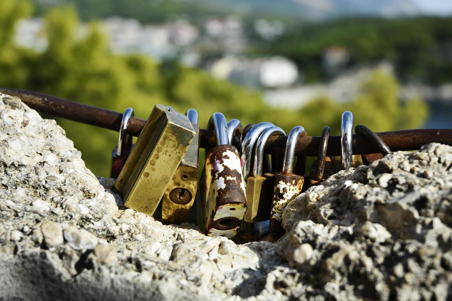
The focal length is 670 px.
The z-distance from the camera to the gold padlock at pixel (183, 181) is 0.366 metres.
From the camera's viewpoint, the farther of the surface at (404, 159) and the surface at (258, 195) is the surface at (258, 195).
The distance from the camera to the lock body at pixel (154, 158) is 0.351 metres.
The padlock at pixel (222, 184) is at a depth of 0.365 metres.
